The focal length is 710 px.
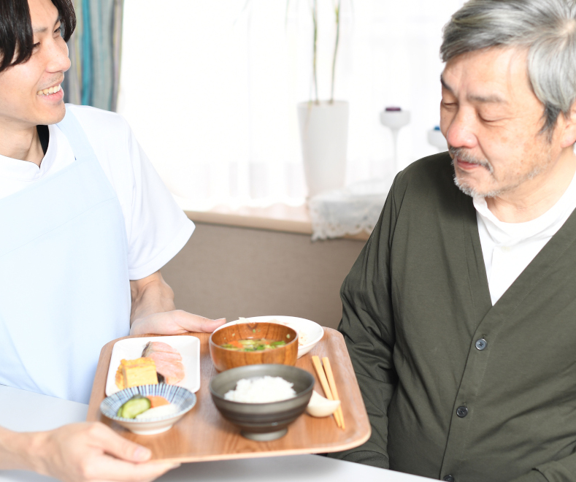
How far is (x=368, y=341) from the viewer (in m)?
1.67

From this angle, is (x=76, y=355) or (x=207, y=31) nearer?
(x=76, y=355)

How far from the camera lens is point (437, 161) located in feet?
5.51

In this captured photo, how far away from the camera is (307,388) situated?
3.39ft

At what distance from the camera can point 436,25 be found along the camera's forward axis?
3146mm

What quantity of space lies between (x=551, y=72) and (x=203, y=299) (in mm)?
2754

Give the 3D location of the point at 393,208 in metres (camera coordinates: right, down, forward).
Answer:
(0.24, -0.08, 1.65)

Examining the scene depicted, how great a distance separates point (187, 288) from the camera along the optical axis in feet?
12.5

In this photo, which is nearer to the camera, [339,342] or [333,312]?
[339,342]

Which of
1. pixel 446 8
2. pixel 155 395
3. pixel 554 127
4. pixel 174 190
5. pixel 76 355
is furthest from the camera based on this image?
pixel 174 190

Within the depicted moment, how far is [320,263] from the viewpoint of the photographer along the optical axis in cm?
347

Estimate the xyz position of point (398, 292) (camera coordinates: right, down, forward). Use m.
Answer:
(0.24, 0.11, 1.57)

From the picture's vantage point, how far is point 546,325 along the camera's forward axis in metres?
1.38

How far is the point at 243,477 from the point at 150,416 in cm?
17

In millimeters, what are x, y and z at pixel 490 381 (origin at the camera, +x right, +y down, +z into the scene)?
(398, 275, 1420)

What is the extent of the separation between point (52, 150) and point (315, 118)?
1.88 meters

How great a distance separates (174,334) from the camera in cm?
146

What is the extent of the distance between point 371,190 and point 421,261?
1.80 meters

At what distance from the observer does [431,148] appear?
3304 mm

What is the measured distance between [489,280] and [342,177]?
78.1 inches

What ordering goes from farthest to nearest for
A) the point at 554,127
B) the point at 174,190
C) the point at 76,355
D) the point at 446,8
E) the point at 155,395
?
the point at 174,190
the point at 446,8
the point at 76,355
the point at 554,127
the point at 155,395

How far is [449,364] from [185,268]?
2.49 metres

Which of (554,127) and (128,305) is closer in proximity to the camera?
(554,127)
